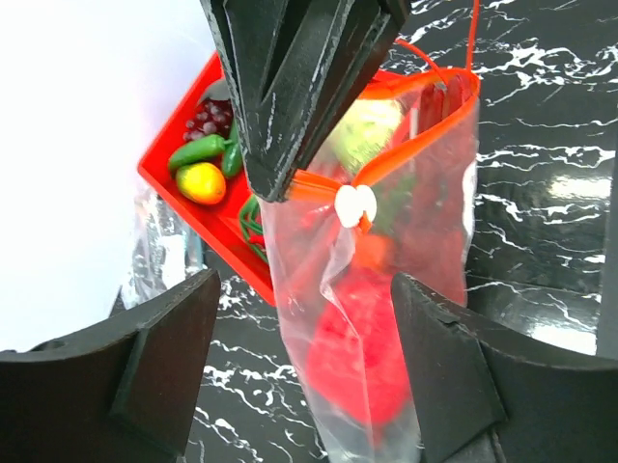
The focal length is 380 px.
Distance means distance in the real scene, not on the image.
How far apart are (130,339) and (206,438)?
0.476 m

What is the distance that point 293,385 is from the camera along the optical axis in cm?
44.3

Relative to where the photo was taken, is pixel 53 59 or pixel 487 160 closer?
pixel 487 160

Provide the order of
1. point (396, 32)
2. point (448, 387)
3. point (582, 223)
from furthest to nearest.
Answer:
point (582, 223)
point (396, 32)
point (448, 387)

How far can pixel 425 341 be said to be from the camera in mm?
106

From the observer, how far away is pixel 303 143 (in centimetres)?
13.5

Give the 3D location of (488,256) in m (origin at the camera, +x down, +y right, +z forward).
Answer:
(0.021, 0.181, 0.381)

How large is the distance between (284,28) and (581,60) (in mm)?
423

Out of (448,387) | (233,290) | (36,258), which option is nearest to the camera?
(448,387)

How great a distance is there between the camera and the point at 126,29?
0.661 m

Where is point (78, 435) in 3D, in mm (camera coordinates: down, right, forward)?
(34, -40, 64)

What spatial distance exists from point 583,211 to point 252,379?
1.340 ft

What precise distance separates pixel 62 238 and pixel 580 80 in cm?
74.7

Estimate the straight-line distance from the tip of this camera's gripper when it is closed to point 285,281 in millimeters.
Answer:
24

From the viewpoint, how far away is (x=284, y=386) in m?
0.449

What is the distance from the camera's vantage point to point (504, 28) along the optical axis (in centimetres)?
46.3

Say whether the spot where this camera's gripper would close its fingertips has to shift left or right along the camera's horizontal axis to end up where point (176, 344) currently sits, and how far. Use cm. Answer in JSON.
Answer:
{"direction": "left", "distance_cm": 3.5}

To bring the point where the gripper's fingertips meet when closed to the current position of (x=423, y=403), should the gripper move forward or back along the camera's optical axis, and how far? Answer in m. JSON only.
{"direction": "back", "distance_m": 0.044}

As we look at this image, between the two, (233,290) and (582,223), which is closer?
(582,223)

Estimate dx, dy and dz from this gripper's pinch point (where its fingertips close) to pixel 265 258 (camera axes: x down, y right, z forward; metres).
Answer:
(0.013, -0.059, 0.360)

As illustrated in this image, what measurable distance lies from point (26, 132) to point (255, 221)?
14.68 inches

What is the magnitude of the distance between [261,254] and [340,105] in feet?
1.275

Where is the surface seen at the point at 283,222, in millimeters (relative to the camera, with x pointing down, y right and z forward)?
(-5, -11, 157)

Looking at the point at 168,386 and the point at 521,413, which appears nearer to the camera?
the point at 521,413

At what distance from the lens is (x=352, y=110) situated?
0.414m

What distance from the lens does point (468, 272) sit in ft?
1.266

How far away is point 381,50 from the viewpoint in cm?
14.3
